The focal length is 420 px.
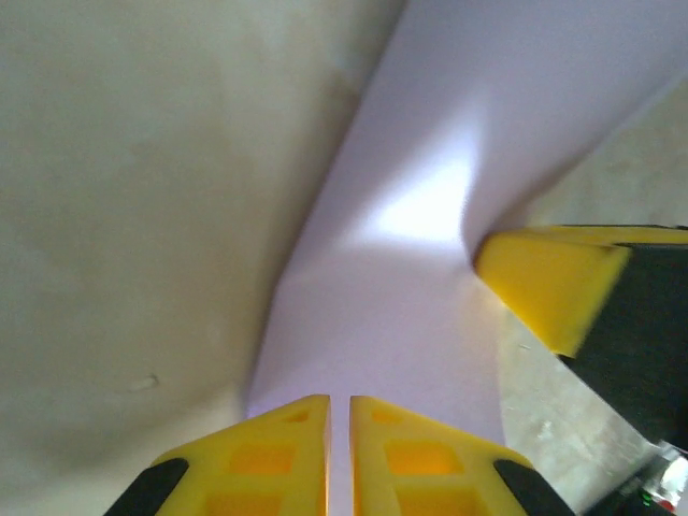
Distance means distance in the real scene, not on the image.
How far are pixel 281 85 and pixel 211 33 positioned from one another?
0.016m

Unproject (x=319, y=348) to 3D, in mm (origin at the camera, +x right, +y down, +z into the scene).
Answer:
(-4, 23, 110)

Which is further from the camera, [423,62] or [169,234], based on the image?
[423,62]

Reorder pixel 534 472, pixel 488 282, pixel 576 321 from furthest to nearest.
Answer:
pixel 488 282
pixel 576 321
pixel 534 472

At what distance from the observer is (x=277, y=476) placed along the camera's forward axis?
2.40 inches

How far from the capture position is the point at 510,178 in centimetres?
13.8

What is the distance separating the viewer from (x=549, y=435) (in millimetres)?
234

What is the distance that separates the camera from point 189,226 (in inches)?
3.25

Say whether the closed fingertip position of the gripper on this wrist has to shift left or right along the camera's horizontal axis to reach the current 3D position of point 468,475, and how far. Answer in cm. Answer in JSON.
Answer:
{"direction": "right", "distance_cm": 1.8}

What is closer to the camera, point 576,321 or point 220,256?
point 220,256

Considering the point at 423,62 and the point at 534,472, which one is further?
the point at 423,62

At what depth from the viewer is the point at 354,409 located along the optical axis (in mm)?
84

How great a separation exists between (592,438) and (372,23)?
0.305 m

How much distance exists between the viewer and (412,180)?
113mm

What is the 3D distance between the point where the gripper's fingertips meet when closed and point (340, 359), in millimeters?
21

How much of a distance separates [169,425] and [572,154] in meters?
0.159

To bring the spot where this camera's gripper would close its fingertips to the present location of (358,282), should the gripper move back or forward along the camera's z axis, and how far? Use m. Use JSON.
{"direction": "forward", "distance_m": 0.018}

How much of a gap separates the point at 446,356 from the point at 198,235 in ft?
0.325

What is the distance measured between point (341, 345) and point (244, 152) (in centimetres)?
5.6

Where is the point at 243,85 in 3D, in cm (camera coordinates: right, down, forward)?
(-1.8, -3.3, 8.0)

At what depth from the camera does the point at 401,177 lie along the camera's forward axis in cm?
11.0

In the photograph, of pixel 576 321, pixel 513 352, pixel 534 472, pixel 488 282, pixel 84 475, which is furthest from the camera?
pixel 513 352

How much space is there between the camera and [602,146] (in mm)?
167

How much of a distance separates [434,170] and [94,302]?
0.289ft

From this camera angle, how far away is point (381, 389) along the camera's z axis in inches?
5.11

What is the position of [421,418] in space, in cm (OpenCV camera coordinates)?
(1.6, 2.9, 7.9)

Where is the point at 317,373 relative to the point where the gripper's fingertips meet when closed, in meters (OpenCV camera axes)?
(-0.006, -0.005, 0.017)
